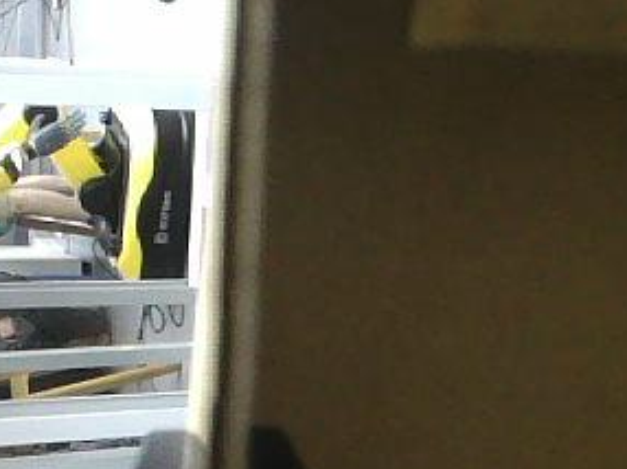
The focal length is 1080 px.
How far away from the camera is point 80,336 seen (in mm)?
3001

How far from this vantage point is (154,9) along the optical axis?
11.116ft

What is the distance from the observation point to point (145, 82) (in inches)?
60.39

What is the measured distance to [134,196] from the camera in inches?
112.15

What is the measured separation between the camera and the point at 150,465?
0.343 ft

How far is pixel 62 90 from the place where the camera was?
1506 mm

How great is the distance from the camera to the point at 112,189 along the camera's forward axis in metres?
3.069

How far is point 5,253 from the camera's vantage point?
345.2 cm
